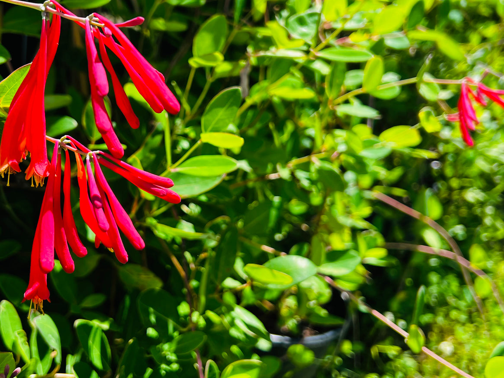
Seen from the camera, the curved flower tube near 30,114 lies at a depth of 18cm.
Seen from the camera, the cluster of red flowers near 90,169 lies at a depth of 20cm.
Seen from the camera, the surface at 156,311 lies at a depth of 29cm.
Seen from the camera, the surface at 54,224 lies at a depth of 19cm.
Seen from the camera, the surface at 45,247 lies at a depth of 18cm.
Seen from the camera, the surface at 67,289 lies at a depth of 30cm.
